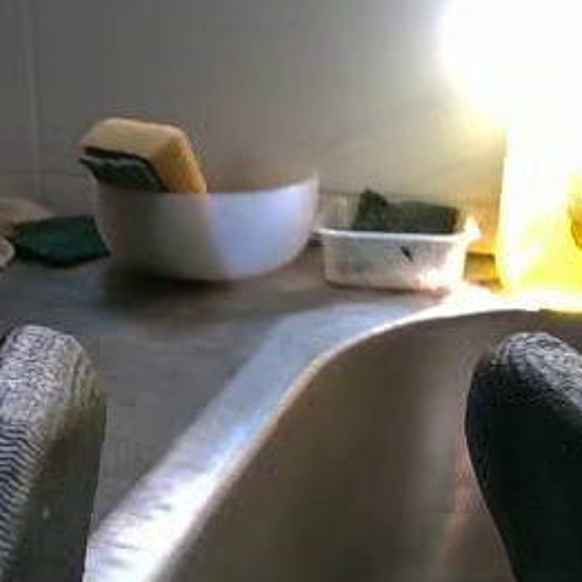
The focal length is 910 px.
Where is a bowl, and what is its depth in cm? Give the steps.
Location: (238, 234)
Edge pixels: (103, 233), (312, 227)
Apparent span = √((312 − 103)² + (233 − 227)²) = 209 px
Real span ≈ 12.1 cm
Depth = focal length × real span ÷ apparent span = 910 × 12.1 ÷ 209 = 52.7 cm
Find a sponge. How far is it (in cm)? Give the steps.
Location: (129, 154)
Edge pixels: (140, 187), (148, 123)
Apparent span = √((148 − 140)² + (187 − 123)²) = 64 px
Real span ≈ 3.5 cm
Depth = focal length × real span ÷ apparent span = 910 × 3.5 ÷ 64 = 49.8 cm
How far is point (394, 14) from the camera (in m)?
0.55
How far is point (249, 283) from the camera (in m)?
0.52
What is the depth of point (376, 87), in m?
0.56
